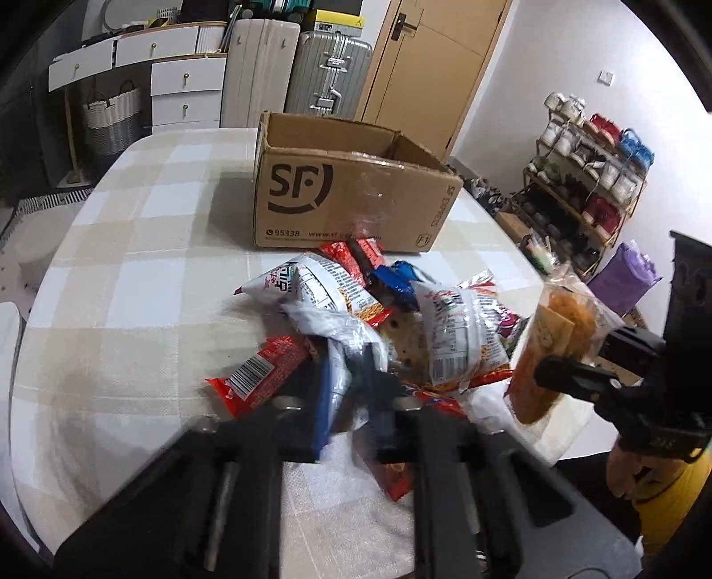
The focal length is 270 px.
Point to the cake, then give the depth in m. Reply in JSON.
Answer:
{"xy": [552, 339], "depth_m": 0.118}

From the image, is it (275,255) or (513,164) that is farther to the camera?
(513,164)

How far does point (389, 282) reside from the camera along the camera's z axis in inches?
9.25

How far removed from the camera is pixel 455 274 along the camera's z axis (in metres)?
0.335

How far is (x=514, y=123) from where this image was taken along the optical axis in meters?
1.984

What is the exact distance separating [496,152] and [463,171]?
46.5 centimetres

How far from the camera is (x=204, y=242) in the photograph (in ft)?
0.896

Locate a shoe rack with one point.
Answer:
(592, 187)

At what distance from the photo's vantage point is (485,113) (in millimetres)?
2277

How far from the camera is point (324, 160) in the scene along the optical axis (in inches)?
8.79

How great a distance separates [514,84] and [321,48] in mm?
2051

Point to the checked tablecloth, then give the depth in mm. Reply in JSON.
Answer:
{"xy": [134, 267], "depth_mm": 222}

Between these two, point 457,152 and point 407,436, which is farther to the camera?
point 457,152

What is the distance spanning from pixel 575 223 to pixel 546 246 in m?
0.774

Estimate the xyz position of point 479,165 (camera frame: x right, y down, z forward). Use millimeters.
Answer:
(1375, -1228, 2511)

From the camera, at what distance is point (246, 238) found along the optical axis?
29.3 cm

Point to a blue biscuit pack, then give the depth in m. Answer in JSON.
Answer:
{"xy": [396, 276], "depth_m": 0.240}

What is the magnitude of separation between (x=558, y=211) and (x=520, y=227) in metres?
0.420

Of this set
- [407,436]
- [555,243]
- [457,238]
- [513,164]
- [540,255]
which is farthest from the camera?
[513,164]

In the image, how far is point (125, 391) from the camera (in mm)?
146

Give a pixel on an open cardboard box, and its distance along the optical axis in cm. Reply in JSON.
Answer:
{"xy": [356, 196], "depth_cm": 25.6}

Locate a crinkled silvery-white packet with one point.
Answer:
(343,339)

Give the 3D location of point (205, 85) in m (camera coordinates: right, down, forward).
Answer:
(-0.765, -1.033, 1.034)
